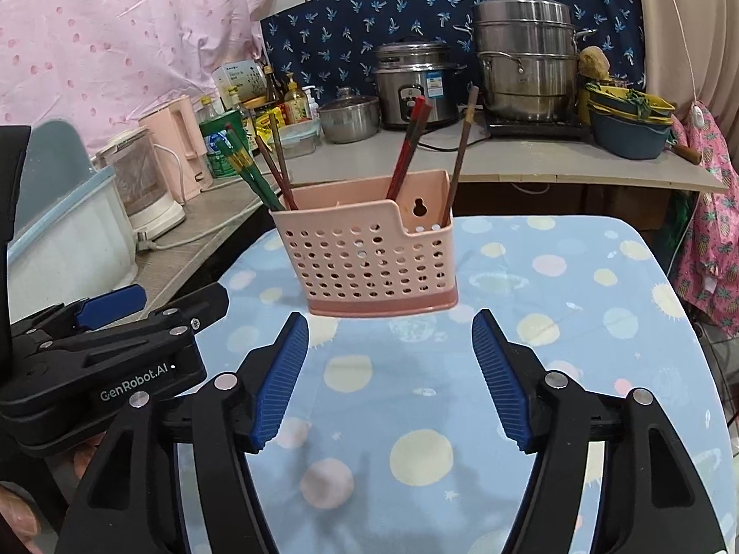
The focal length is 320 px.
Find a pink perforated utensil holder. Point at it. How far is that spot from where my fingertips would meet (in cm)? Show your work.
Where the fingertips would meet: at (393, 326), depth ~ 12.9 cm
Pink perforated utensil holder: at (366, 253), depth ~ 32.6 cm
Forward = object depth - fingertip depth = 32.6 - 12.9 = 19.7 cm
Right of the fingertips ~ -2.5 cm
Down from the fingertips ~ -2.1 cm
Total distance = sqrt(forward**2 + right**2 + down**2) = sqrt(19.7**2 + (-2.5)**2 + (-2.1)**2) = 20.0 cm
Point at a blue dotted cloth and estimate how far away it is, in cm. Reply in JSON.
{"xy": [392, 460], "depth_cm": 22.1}
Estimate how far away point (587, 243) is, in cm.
40.9
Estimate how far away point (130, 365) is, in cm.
7.5
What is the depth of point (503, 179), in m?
0.579
